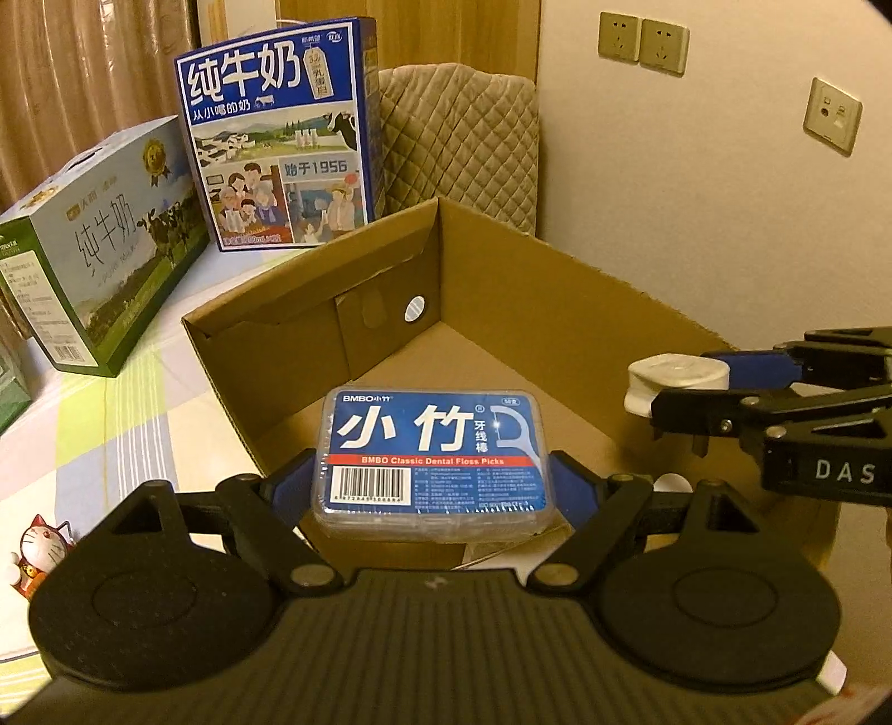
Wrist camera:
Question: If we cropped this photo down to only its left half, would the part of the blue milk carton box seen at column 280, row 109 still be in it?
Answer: yes

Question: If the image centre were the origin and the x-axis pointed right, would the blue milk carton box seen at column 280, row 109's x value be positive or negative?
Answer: negative

